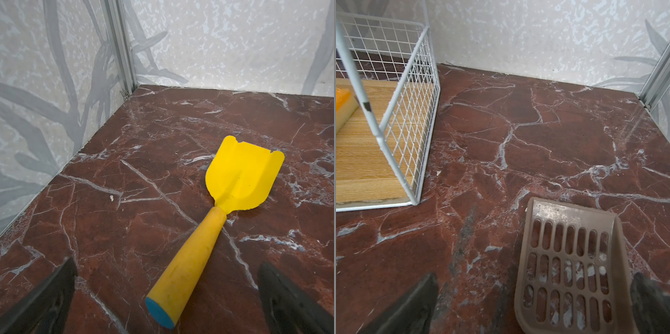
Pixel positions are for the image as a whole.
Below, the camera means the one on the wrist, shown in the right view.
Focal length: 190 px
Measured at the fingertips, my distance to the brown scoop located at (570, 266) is 0.089 meters.
